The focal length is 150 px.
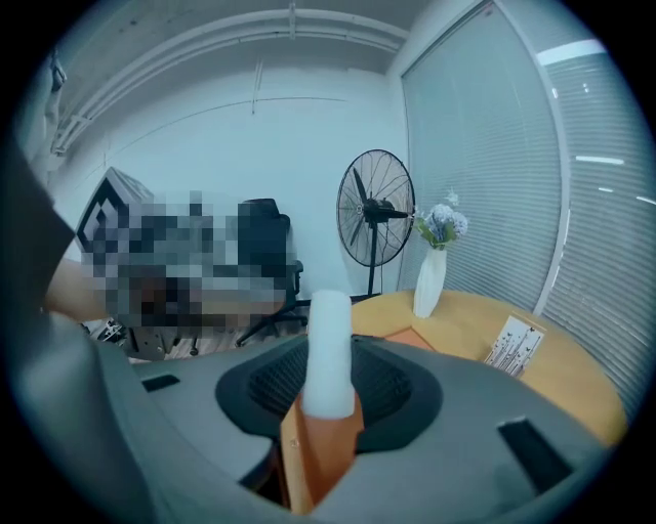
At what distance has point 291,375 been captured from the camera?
3.26 inches

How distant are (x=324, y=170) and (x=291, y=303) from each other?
1.168 meters

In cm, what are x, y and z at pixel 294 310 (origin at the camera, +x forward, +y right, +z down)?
(162.4, -36.1, 56.1)

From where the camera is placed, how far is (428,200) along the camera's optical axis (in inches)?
38.21

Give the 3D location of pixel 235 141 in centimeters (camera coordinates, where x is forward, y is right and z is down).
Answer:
(108.8, -85.1, -109.0)

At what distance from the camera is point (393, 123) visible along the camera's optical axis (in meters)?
1.129

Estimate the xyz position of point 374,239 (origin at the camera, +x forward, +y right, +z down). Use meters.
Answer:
(1.103, 0.347, -0.145)

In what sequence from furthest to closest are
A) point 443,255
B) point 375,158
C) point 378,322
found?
point 375,158 > point 378,322 > point 443,255

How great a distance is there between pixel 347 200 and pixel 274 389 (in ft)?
4.170

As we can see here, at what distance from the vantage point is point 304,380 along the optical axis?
97 millimetres

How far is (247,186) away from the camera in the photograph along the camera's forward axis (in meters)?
1.239

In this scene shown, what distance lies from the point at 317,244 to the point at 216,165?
1244 millimetres

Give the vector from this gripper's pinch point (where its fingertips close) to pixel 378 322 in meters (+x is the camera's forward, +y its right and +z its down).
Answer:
(0.308, 0.155, 0.130)

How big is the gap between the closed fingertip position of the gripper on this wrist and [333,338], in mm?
12

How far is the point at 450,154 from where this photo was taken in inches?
27.31

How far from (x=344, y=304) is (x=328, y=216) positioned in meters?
1.373

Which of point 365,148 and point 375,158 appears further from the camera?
point 365,148

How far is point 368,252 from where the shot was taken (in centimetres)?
116.1

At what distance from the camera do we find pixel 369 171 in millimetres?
932

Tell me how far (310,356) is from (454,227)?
0.364 meters

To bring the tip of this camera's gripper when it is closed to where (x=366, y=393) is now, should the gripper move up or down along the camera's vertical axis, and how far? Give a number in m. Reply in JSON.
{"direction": "down", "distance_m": 0.036}

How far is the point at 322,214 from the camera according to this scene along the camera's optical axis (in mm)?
1407

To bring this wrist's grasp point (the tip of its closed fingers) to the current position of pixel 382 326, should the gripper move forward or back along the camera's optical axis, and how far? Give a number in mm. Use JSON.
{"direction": "forward", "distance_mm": 290}

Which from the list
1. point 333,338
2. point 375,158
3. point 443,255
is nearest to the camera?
point 333,338

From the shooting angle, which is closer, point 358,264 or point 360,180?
point 360,180

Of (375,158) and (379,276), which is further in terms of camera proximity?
(379,276)

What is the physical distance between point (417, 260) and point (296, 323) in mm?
1259
